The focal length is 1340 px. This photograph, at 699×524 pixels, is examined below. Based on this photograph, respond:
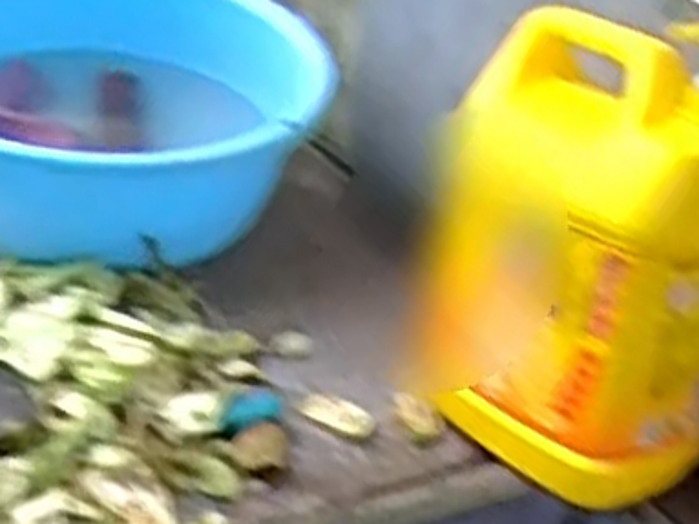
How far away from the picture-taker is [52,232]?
101.4 centimetres

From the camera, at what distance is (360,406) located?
3.156ft

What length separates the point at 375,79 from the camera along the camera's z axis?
123.7 cm

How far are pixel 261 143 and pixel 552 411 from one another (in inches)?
12.03

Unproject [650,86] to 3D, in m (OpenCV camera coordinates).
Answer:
(0.180, -0.105, 0.818)

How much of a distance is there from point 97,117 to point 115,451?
0.447 metres

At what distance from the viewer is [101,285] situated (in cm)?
100.5

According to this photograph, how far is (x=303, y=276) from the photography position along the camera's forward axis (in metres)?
1.191

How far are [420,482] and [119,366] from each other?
21.8cm

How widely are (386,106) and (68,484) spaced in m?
0.526

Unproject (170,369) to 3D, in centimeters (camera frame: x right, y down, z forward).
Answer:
(-12.4, 7.4, 92.2)

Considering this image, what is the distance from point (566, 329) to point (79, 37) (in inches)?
22.40

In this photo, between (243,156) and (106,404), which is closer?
(106,404)

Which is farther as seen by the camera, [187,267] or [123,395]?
[187,267]

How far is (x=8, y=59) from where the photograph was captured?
115.0cm

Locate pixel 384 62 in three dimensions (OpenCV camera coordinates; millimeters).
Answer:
(31, -181, 1223)

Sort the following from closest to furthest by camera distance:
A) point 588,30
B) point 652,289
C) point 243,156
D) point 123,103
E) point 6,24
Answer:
point 652,289 < point 588,30 < point 243,156 < point 6,24 < point 123,103

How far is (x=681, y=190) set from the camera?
0.786 m

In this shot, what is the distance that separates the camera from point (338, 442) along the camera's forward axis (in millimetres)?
936

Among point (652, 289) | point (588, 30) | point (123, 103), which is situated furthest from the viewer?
point (123, 103)

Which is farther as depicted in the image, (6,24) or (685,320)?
(6,24)

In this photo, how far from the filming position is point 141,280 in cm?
101.9

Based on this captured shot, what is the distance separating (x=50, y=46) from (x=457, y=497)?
558mm
